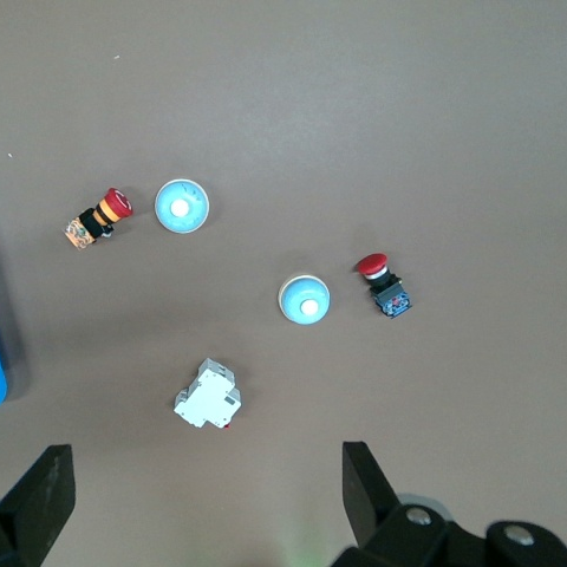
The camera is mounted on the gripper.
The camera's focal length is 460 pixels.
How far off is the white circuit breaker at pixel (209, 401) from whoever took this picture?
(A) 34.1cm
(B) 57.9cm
(B)
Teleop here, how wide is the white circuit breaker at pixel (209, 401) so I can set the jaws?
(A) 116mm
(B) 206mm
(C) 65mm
(C)
